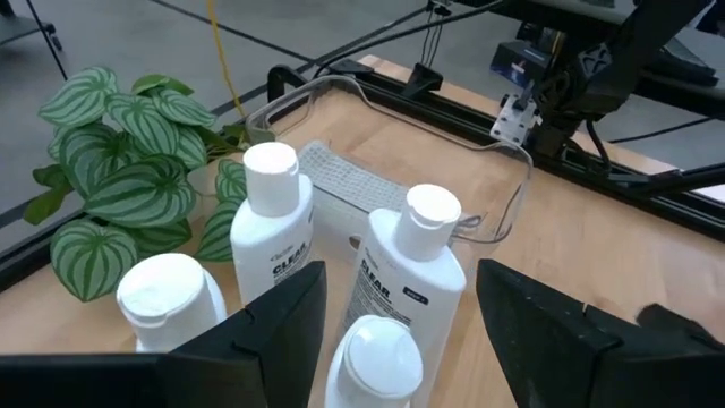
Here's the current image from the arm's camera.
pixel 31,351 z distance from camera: 269 millimeters
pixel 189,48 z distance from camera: 2649 millimeters
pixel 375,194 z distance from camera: 394 millimeters
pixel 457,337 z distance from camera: 333 millimeters
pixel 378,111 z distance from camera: 612 millimeters
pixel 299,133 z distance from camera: 531 millimeters
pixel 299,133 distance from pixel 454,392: 388 millimeters
